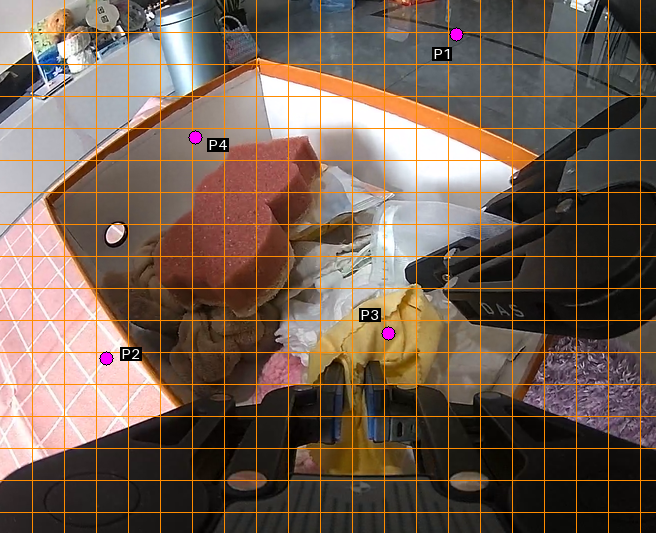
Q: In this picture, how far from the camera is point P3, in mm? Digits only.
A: 135
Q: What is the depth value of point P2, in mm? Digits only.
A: 237
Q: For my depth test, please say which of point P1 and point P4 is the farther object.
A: point P1
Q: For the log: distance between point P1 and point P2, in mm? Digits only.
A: 2084
